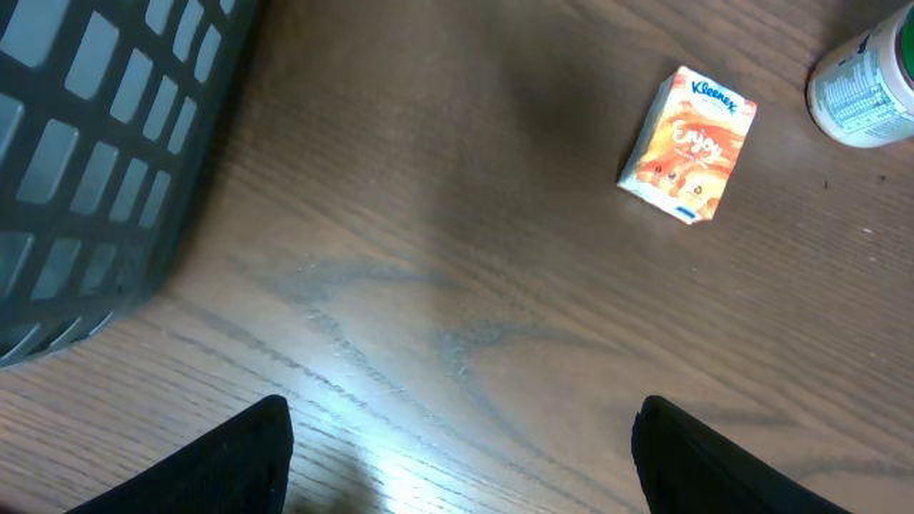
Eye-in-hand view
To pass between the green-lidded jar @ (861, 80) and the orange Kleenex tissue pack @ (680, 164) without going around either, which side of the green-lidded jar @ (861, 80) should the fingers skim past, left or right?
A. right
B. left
B. left
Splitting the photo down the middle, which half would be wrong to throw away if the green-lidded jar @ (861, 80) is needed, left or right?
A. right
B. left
A. right
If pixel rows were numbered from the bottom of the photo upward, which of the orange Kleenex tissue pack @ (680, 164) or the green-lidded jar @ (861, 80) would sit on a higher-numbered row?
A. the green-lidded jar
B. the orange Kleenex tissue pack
A. the green-lidded jar
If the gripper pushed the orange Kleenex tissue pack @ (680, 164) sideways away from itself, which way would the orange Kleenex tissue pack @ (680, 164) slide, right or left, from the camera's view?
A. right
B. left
A. right
